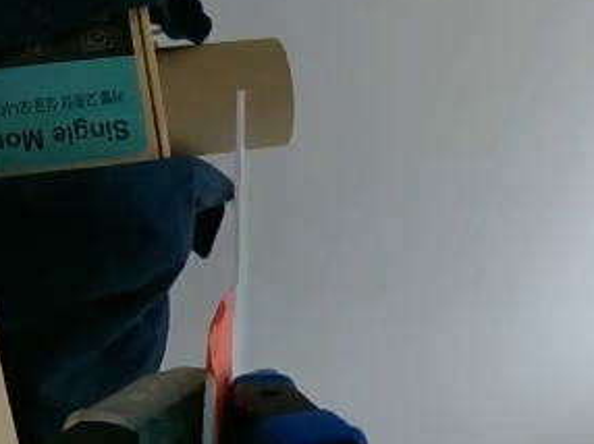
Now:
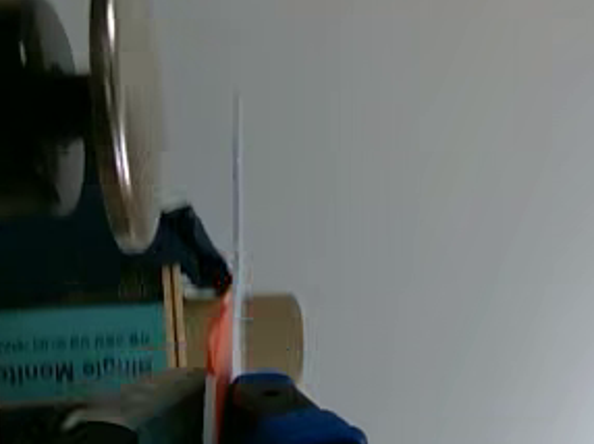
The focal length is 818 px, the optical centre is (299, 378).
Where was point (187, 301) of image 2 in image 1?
[161, 51]
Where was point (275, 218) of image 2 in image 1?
out of view
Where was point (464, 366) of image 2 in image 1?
[468, 121]
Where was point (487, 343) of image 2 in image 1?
[493, 94]
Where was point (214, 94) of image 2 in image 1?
out of view
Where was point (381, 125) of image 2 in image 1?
out of view
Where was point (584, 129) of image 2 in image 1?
out of view
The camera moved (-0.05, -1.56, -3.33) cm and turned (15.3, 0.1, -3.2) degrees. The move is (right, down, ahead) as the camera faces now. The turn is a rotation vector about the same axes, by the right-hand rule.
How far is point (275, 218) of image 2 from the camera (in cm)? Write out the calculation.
In image 1: out of view, so can't triangulate
Depth by eye ≈ 105.6 cm
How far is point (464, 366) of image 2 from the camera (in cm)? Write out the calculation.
In image 1: (468, 121)
Lens distortion: small
Corrected for the turn = (468, 121) rotated by (-15.3, -0.1, 3.2) degrees = (467, 357)
Shift in y = 357 − 366 = -9 px, too small to triangulate
Depth by eye ≈ 126.2 cm
